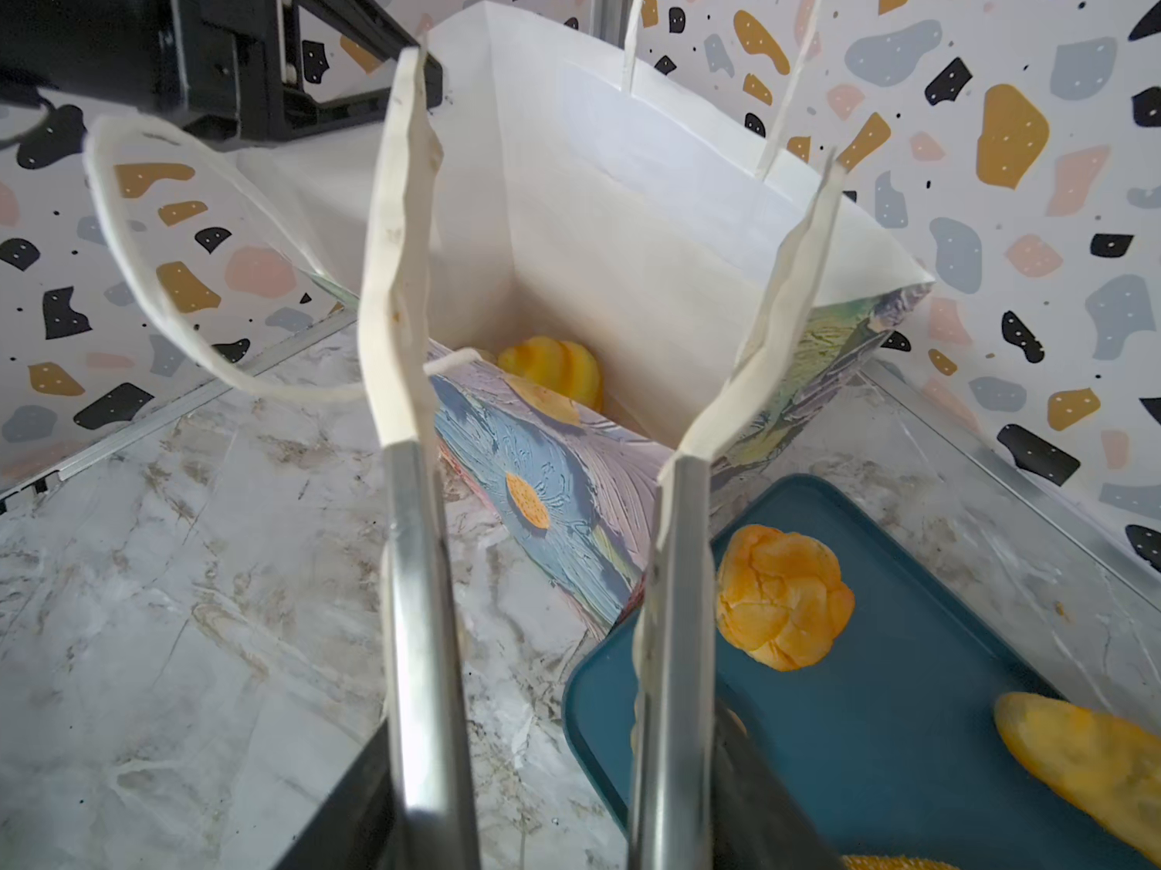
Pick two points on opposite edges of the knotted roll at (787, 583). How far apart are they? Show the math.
Physical size ≈ 8.2 cm
Opposite edges: (754, 658), (809, 537)
Apparent size = √((809 - 754)² + (658 - 537)²) = 133 px
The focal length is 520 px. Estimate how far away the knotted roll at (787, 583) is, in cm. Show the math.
Distance = focal length × physical size / apparent size = 520 × 8.2 / 133 = 32.1 cm
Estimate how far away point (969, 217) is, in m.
0.394
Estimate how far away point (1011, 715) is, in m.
0.319
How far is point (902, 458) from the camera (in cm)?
43.9
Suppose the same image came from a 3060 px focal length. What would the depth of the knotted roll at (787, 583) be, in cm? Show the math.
Distance = focal length × physical size / apparent size = 3060 × 8.2 / 133 = 188.7 cm
